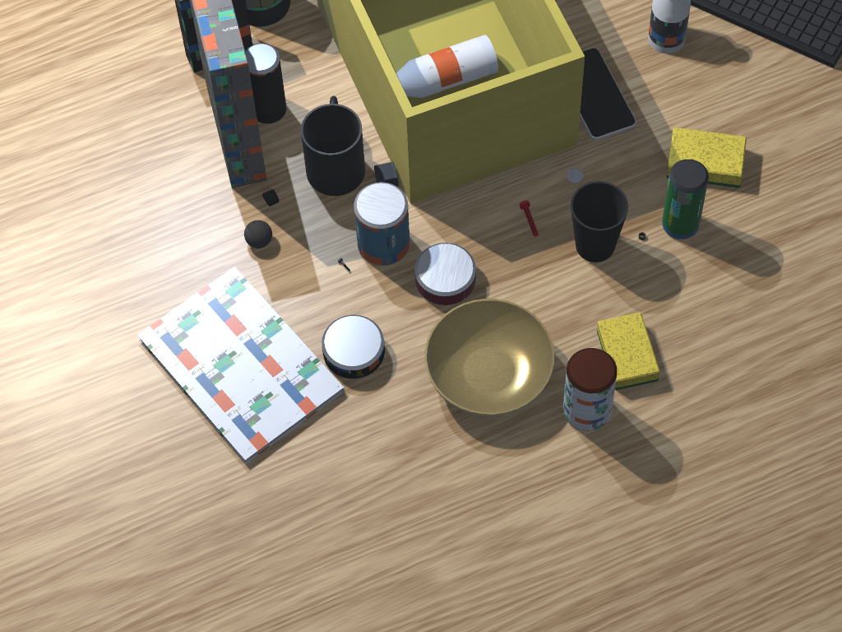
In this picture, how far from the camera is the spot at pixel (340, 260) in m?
2.91 m.
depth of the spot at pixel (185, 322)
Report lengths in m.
2.86 m.
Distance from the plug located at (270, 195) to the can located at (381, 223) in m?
0.22 m.
